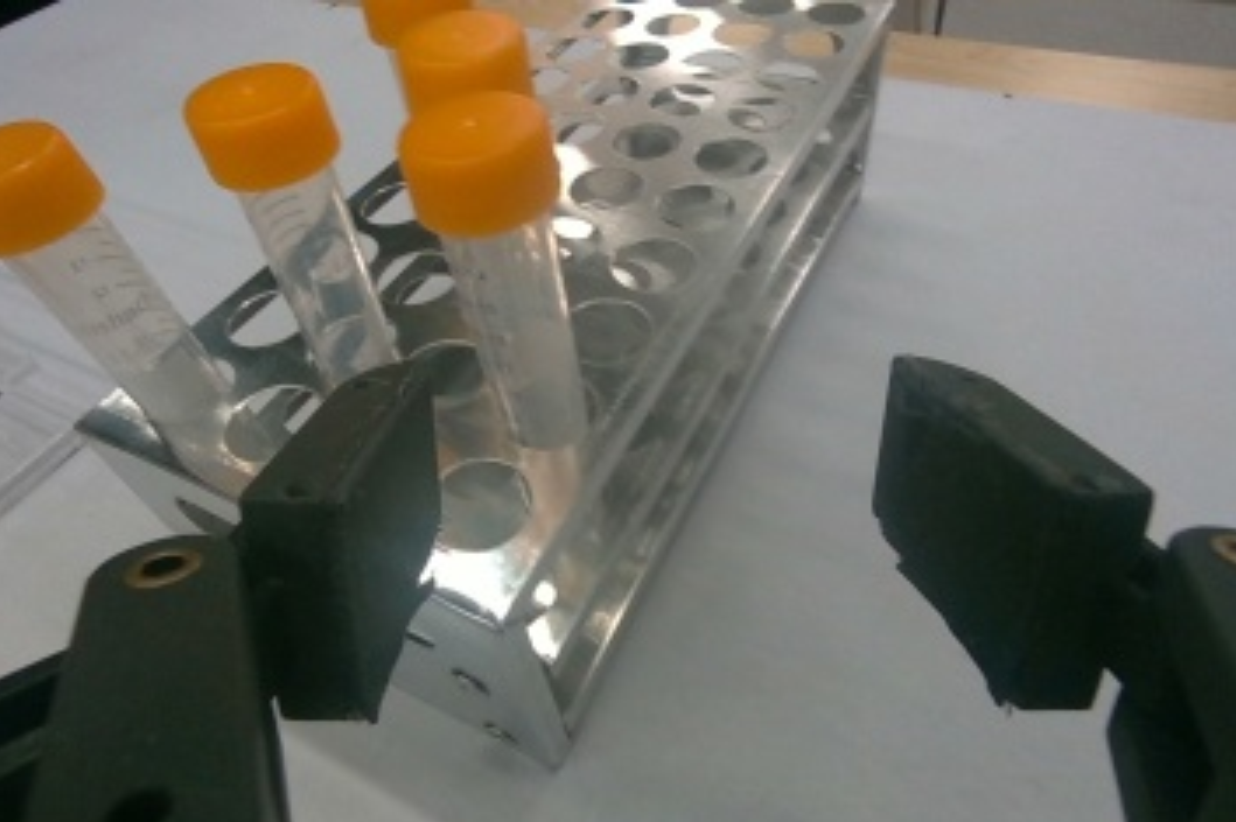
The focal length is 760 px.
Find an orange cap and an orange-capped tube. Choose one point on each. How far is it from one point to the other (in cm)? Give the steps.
Orange cap: at (8, 183), depth ≈ 10.8 cm
Orange-capped tube: at (477, 166), depth ≈ 10.0 cm
Offset across the image ≈ 6.9 cm
Depth offset = 10.8 − 10.0 = 0.8 cm
Total distance = √(offset across the image² + depth offset²) = √(6.9² + 0.8²) = 6.9 cm
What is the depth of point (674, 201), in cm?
18.4
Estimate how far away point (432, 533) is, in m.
0.097
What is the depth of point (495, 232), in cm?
10.8
